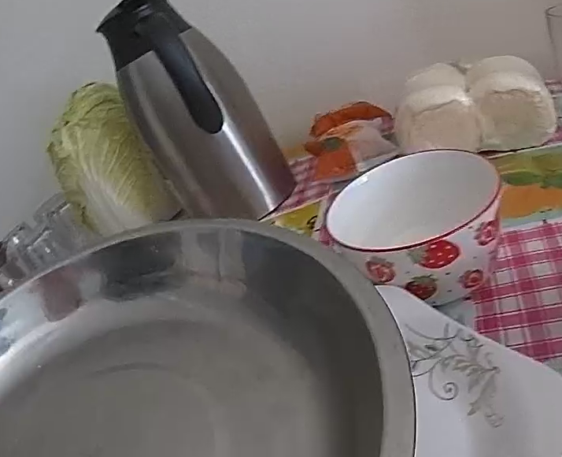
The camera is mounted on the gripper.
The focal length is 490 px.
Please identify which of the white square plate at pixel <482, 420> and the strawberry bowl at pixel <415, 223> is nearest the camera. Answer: white square plate
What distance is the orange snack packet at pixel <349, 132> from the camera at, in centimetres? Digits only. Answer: 47.4
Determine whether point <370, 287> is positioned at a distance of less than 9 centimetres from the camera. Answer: No.
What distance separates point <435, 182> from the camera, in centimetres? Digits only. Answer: 32.5
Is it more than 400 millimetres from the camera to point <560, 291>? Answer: No.
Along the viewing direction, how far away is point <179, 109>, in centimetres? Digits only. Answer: 45.6
